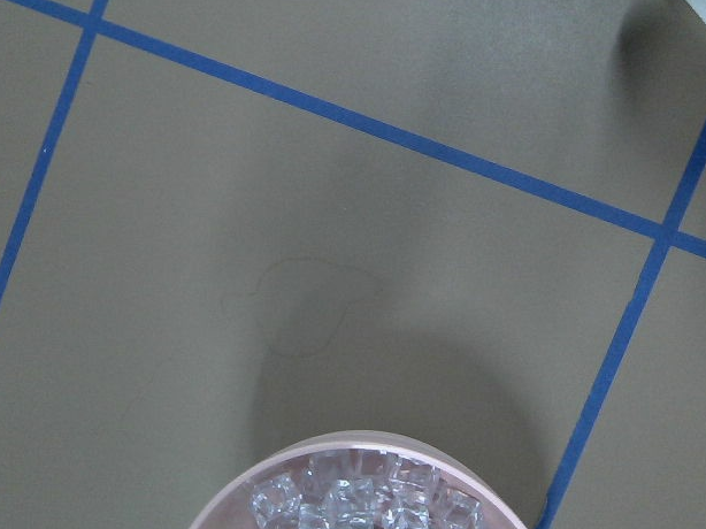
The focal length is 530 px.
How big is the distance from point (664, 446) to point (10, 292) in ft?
1.473

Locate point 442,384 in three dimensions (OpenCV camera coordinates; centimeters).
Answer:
(5.8, 7.8, 34.6)

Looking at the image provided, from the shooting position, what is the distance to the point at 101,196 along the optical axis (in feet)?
1.200

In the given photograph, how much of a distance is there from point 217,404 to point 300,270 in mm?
108

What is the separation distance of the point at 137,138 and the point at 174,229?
0.219 ft

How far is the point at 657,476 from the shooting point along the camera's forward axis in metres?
0.334

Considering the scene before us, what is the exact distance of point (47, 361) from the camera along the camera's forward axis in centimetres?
37.5

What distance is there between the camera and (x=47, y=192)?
37.0 centimetres

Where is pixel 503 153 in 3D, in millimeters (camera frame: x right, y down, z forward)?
(95, -70, 336)

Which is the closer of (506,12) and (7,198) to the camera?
(506,12)

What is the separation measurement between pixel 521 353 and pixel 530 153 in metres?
0.127

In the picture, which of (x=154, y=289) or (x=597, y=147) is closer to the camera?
(x=597, y=147)

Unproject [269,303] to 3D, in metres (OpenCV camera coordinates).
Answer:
(-0.056, 0.026, 0.356)

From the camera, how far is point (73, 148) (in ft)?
1.203

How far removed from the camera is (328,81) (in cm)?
34.6

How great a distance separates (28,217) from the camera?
37.2cm

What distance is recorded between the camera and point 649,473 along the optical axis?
0.334m

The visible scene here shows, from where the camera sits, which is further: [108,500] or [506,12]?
[108,500]

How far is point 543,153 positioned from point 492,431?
0.593ft

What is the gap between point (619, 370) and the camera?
334mm

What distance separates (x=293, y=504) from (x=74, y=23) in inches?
13.72
